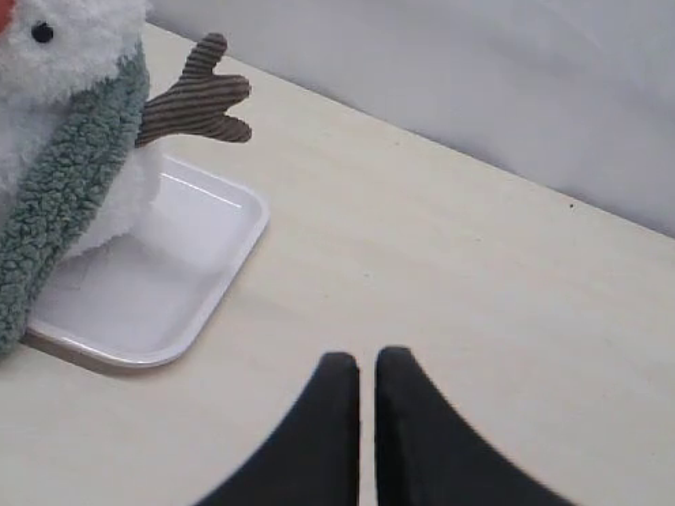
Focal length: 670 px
Operator: Between the spot at pixel (x=319, y=67) and the snowman near (x=22, y=25), which is nearer the lens?
Robot: the snowman near (x=22, y=25)
Operator: Between the spot at pixel (x=565, y=386) and the spot at pixel (x=517, y=121), which is nearer the lens?
Robot: the spot at pixel (x=565, y=386)
Operator: Between the spot at pixel (x=227, y=414) and the spot at pixel (x=389, y=34), which is nearer the lens?
Robot: the spot at pixel (x=227, y=414)
Operator: Between the spot at pixel (x=362, y=3) and the spot at pixel (x=59, y=83), which is nearer the lens?
Robot: the spot at pixel (x=59, y=83)
Operator: How much is the distance from the snowman near (x=22, y=25) to the spot at pixel (x=227, y=414)? Round it.
Robot: 20 centimetres
